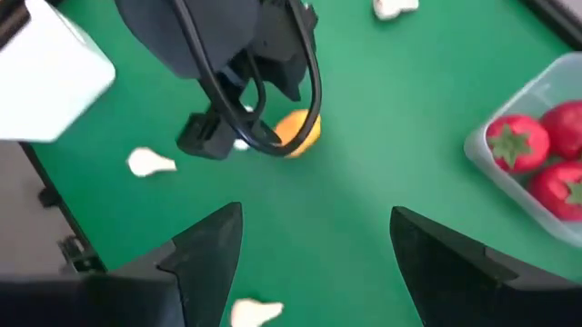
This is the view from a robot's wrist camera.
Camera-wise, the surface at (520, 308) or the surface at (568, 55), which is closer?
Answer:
The surface at (520, 308).
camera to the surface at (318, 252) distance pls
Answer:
414 mm.
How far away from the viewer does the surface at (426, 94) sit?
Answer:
408 mm.
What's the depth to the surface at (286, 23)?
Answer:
215 mm.
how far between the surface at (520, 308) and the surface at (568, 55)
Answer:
387 mm.
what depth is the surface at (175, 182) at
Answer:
459 mm.
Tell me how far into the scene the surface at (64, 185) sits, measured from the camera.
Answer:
492 mm.
